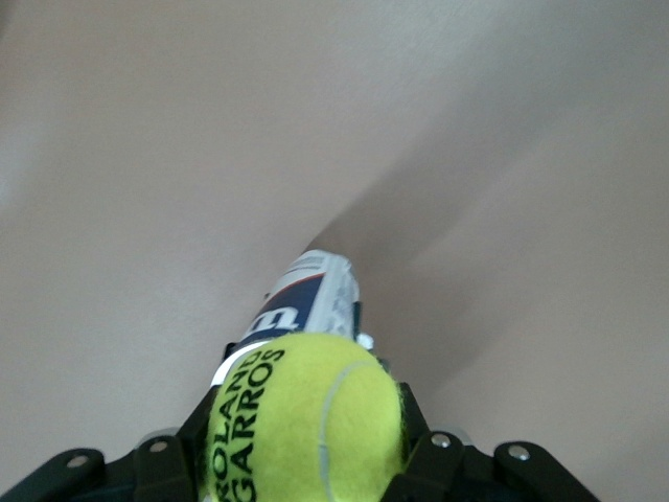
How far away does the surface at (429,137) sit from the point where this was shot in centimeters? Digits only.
36.9
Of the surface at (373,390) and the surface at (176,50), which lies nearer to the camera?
surface at (373,390)
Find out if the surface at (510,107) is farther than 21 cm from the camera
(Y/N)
Y
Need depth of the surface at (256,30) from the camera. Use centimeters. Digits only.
35.4
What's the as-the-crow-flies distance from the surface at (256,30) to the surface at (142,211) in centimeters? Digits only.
20.5
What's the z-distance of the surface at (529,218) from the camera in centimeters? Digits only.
38.3
